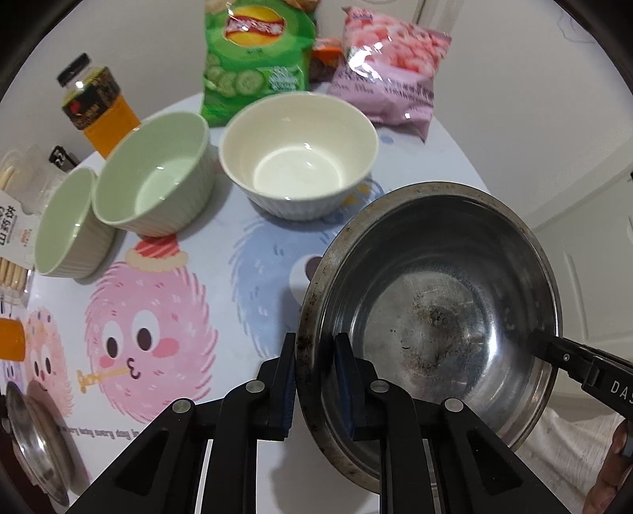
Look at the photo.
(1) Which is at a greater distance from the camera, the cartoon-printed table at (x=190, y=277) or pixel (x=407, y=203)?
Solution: the cartoon-printed table at (x=190, y=277)
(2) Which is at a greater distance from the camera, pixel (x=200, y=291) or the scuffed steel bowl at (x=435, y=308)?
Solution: pixel (x=200, y=291)
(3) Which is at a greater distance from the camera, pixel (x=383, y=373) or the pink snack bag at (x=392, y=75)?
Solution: the pink snack bag at (x=392, y=75)
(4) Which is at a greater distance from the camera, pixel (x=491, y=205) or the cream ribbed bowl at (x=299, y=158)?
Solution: the cream ribbed bowl at (x=299, y=158)
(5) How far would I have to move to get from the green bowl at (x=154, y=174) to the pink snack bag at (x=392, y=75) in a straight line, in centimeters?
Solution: about 31.9 cm
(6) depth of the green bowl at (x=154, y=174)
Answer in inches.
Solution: about 9.5 in
